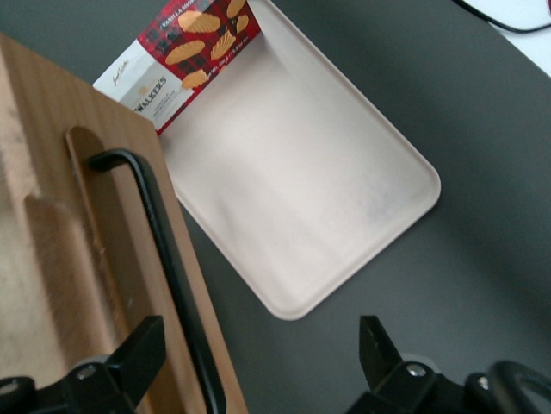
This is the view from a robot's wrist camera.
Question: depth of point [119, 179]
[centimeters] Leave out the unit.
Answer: 21.0

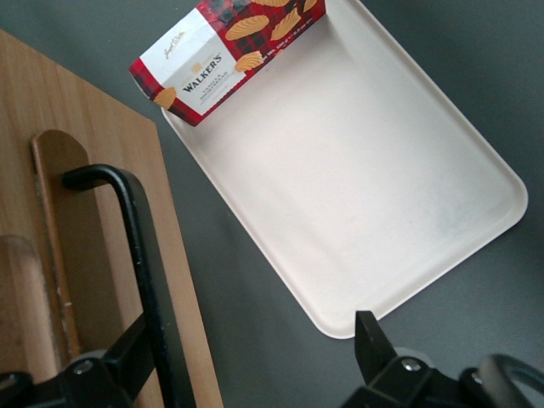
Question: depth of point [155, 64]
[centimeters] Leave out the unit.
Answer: 31.7

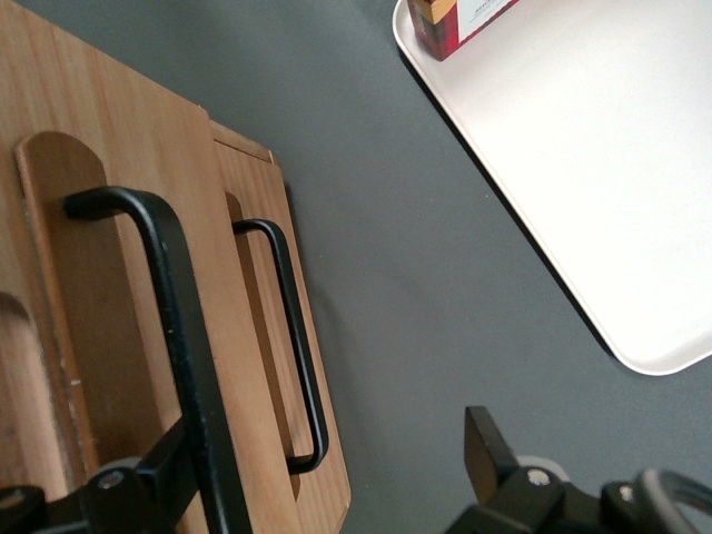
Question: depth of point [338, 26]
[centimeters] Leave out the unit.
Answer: 38.5

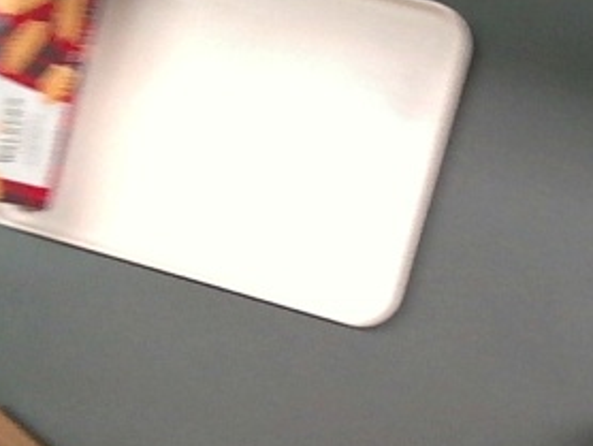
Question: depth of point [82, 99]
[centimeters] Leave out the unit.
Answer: 75.5

